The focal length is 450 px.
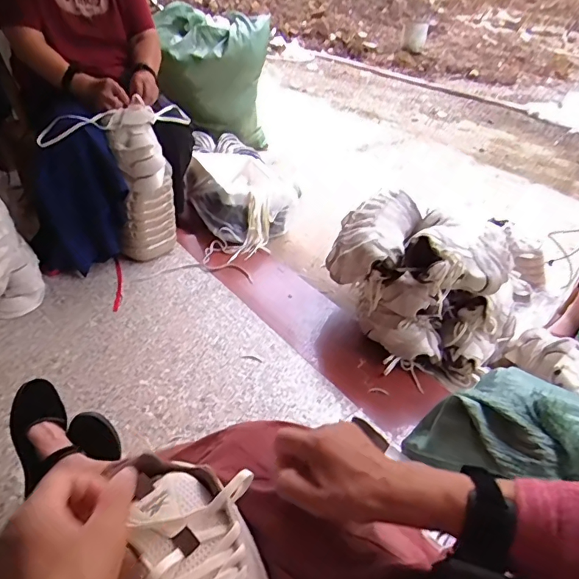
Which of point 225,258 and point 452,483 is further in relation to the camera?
point 225,258

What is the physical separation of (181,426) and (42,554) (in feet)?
2.33

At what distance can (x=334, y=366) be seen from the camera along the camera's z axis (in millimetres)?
1166

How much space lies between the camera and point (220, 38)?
6.476ft

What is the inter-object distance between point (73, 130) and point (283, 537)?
1.10 metres

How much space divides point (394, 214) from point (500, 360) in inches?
20.07

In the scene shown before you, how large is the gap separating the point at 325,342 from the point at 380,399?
231mm

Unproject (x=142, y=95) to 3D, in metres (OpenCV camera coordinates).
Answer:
(-0.399, -0.525, 1.217)

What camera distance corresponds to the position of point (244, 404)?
1002 mm

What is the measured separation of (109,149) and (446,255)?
89.7cm

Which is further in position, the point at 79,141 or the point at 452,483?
the point at 79,141

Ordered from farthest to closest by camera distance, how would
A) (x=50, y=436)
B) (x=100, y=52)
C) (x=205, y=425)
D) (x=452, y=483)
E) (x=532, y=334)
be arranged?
(x=100, y=52) → (x=532, y=334) → (x=205, y=425) → (x=50, y=436) → (x=452, y=483)

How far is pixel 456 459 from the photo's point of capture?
0.77 m

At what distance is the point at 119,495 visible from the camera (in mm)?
296

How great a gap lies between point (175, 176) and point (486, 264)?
36.14 inches

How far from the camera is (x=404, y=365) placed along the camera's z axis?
1.13 m

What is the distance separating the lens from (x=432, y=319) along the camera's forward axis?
1.12 meters

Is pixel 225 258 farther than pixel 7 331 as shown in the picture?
Yes

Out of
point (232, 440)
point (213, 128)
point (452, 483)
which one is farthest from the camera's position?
point (213, 128)

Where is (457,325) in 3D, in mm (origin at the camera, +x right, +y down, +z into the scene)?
(420, 91, 1124)

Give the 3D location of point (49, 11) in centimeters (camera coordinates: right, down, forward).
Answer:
(-63.7, -73.9, 119.2)

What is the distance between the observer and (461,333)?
1130 mm

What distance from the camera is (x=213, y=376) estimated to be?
1.06m
